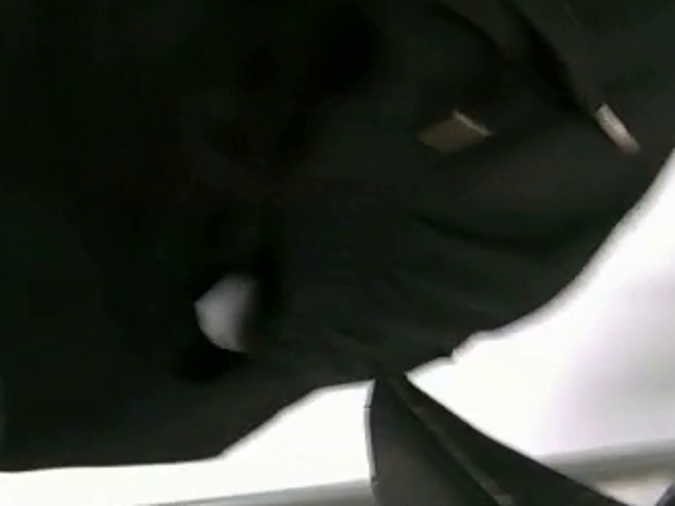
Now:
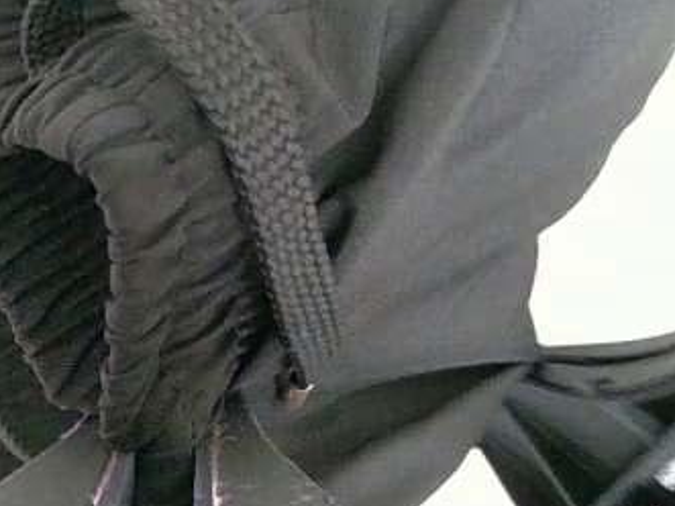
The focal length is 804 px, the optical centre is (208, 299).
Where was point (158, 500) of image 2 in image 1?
moved
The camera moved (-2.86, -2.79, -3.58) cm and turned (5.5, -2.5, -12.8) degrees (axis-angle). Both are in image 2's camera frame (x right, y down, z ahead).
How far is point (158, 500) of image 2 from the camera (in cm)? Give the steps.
Same point in image 1: it moved, so can't triangulate
Estimated depth ≈ 11.2 cm
